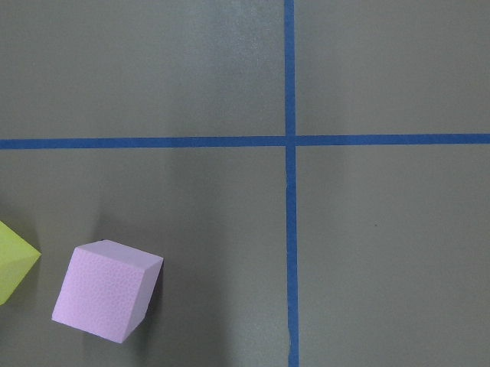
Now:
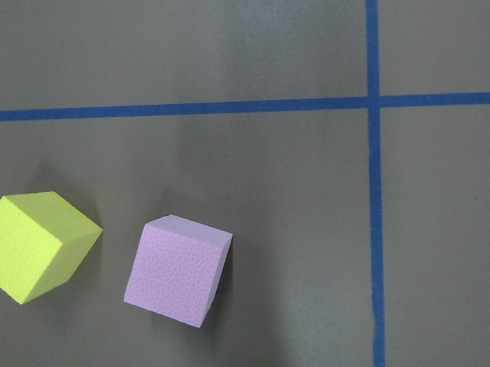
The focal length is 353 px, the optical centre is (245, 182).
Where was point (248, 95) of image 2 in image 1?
[181, 131]
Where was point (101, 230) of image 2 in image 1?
[39, 254]
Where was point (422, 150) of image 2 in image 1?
[331, 184]
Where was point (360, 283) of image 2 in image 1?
[279, 302]
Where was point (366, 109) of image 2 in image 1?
[284, 147]
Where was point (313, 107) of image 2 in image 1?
[238, 144]
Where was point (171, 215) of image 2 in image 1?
[105, 240]
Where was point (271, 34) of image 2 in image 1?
[203, 79]
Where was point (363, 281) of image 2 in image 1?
[281, 301]
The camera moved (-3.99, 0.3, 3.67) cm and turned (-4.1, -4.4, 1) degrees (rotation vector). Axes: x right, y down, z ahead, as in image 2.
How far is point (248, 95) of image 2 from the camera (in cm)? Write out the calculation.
Match in image 1: (181, 131)
Lens distortion: small
Without the rotation = (181, 131) rotated by (4.1, 4.4, -1) degrees = (207, 106)
Parallax in x = 207 − 248 = -41 px
Pixels from centre = 207 − 245 = -38 px
Depth = (focal length × move right − pixels from centre × move ahead) ÷ parallax = (353 × (-3.99) − (-38) × 3.67) ÷ (-41) = (-1408.47 − (-139.46)) ÷ (-41) = -1269.01 ÷ (-41) = 31.0 cm
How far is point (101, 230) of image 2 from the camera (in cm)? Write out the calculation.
Match in image 1: (39, 254)
Lens distortion: small
Without the rotation = (39, 254) rotated by (4.1, 4.4, -1) degrees = (77, 229)
Parallax in x = 77 − 101 = -24 px
Pixels from centre = 77 − 245 = -168 px
Depth = (focal length × move right − pixels from centre × move ahead) ÷ parallax = (353 × (-3.99) − (-168) × 3.67) ÷ (-24) = (-1408.47 − (-616.56)) ÷ (-24) = -791.91 ÷ (-24) = 33.0 cm
